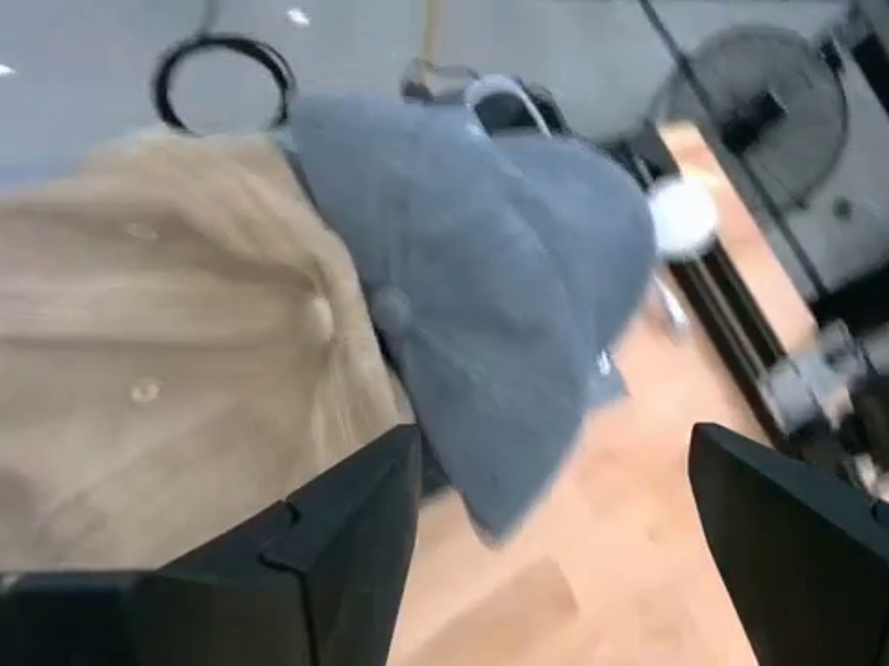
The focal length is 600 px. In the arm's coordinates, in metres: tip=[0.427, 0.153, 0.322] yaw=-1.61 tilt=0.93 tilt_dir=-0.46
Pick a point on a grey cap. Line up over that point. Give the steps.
Grey cap: at (493, 278)
Going straight down, the gripper lands at: (259, 583)
Gap right in the image: about 0.030 m
Gap up in the image: about 0.091 m
Image right, in the arm's axes = (cos(yaw), sin(yaw)) = (cos(-1.61), sin(-1.61)) = (-0.039, -0.999)
Image up, in the arm's axes = (-sin(yaw), cos(yaw)) = (0.999, -0.039)
Move = gap right * image right + gap up * image up = 0.030 * (-0.039, -0.999) + 0.091 * (0.999, -0.039) = (0.090, -0.034) m
New position = tip + move = (0.427, 0.153) + (0.090, -0.034) = (0.517, 0.119) m
Length of the move = sqrt(0.090^2 + (-0.034)^2) = 0.096 m
Lined up to begin with (within 0.02 m)? 0.096 >= 0.02, so no
